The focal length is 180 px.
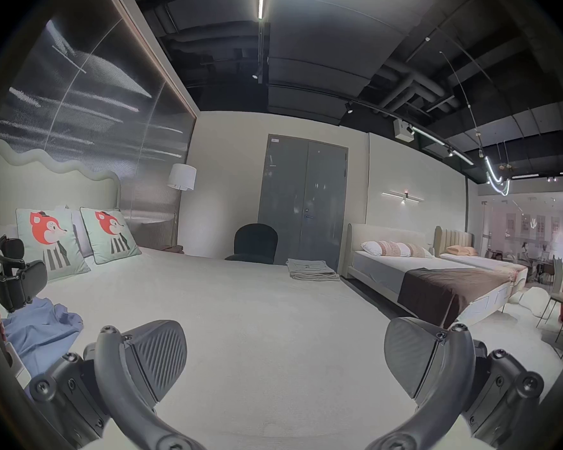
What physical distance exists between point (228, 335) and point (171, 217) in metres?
2.63

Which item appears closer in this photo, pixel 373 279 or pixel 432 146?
pixel 373 279

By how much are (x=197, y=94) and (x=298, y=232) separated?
3.34 metres

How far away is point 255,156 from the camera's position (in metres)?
2.86

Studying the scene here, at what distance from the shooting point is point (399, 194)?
3.05m

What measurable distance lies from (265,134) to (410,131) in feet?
7.98

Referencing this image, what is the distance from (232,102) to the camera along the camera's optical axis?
2.80 metres

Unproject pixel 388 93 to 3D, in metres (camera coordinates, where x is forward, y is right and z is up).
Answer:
(2.404, 1.951, 2.468)

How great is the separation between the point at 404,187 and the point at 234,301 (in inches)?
147.75

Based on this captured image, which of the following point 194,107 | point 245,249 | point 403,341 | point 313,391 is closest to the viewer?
point 403,341

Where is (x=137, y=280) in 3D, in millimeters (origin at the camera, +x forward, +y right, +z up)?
(641, -670, -246)

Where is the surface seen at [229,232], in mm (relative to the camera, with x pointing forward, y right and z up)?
(2817, -824, -115)

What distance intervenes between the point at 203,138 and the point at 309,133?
6.050 feet

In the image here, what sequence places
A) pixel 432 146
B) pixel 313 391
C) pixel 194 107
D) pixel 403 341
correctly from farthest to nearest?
pixel 432 146
pixel 194 107
pixel 313 391
pixel 403 341

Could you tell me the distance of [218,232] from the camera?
9.164ft

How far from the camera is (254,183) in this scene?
2863 mm

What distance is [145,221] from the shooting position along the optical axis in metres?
1.85

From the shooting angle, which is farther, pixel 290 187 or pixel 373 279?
pixel 290 187

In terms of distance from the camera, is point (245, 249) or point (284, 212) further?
point (284, 212)

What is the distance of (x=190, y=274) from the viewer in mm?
879

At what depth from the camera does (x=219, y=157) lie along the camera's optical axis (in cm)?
279.8

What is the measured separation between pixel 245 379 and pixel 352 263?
2.75 meters

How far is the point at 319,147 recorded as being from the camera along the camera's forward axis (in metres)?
2.95
